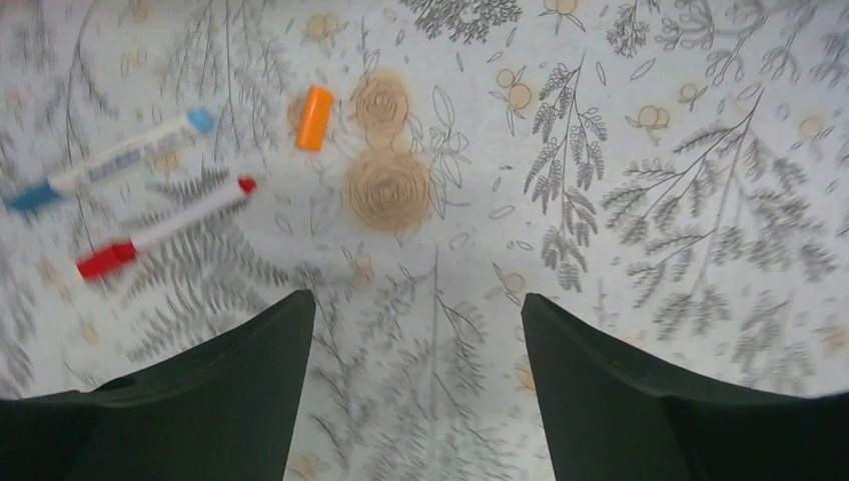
[request] Tap the red-ended pen at column 119, row 253 on its side farthest from the orange cap at column 319, row 99. Does it scoot right or left as the camera sees it?
1. left 2. right
[reply] 2. right
[request] Treated as a south-up map, would the red-ended pen at column 119, row 253 lie to the north of the blue-ended pen at column 110, row 164?
1. no 2. yes
[reply] 2. yes
[request] From the camera's view, which side of the orange cap at column 319, row 99 faces away from the red-ended pen at column 119, row 253, left or right, so a sideways reach there won't hit the red-ended pen at column 119, row 253?
1. right 2. left
[reply] 1. right
[request] Is the blue-ended pen at column 110, row 164 lost if only the left half of the frame is kept?
1. yes 2. no
[reply] 2. no
[request] If a level laser beam moves downward across the image from its top, which of the red-ended pen at column 119, row 253 or the blue cap at column 198, row 115 does it cross first?
1. the blue cap 2. the red-ended pen
[reply] 1. the blue cap
